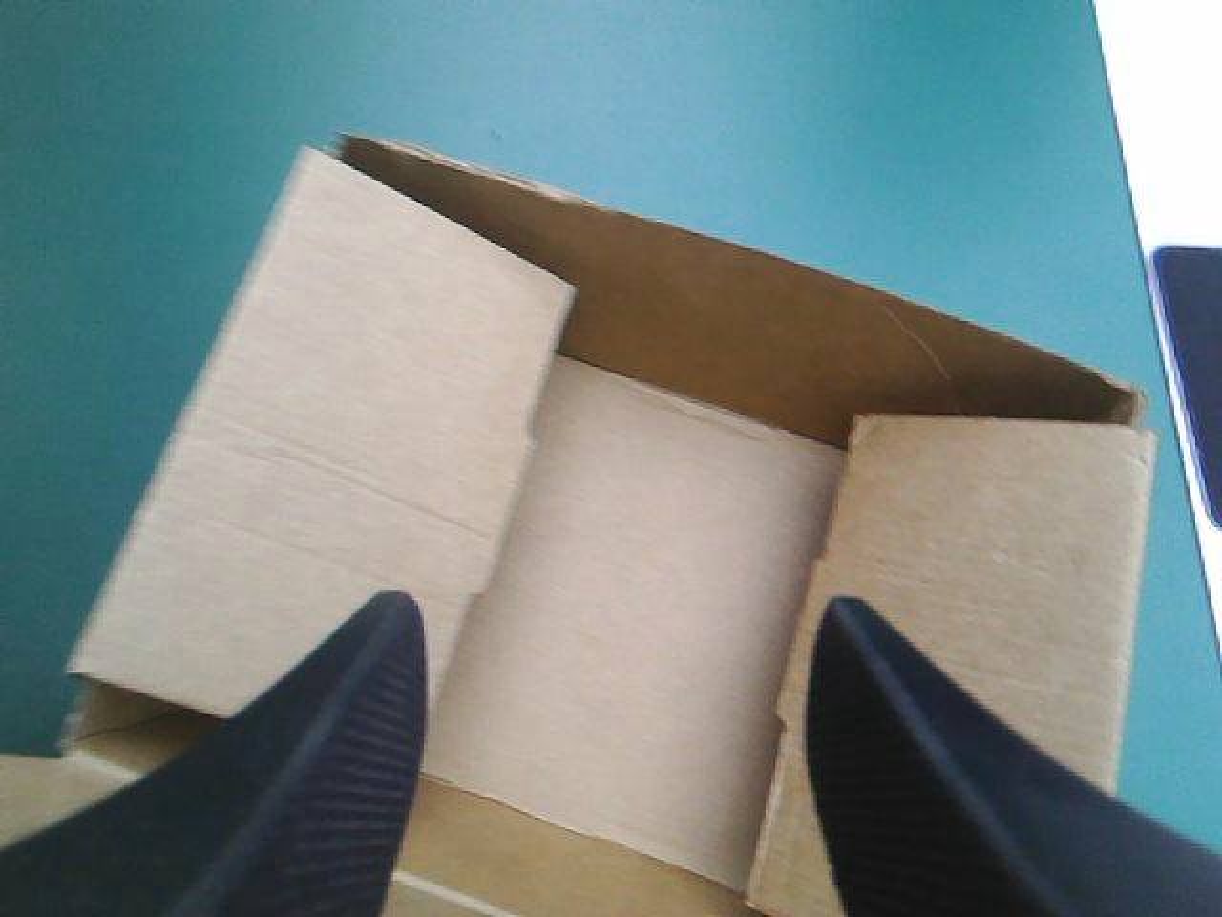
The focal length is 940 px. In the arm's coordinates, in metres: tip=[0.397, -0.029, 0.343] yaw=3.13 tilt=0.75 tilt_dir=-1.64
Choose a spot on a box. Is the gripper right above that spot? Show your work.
Box: pixel (554, 415)
Spot straight below the gripper: (566, 750)
Offset right in the picture ~ -0.010 m
Offset up in the picture ~ 0.137 m
Picture right, in the arm's axes = (cos(yaw), sin(yaw)) = (cos(3.13), sin(3.13)) = (-1.000, 0.012)
Picture up, in the arm's axes = (-sin(yaw), cos(yaw)) = (-0.012, -1.000)
Move = offset right * picture right + offset up * picture up = -0.010 * (-1.000, 0.012) + 0.137 * (-0.012, -1.000) = (0.008, -0.137) m
Goal = tip + move = (0.397, -0.029) + (0.008, -0.137) = (0.405, -0.166) m
Length of the move = sqrt(0.008**2 + (-0.137)**2) = 0.137 m
Lined up (within 0.02 m)? 0.137 >= 0.02, so no
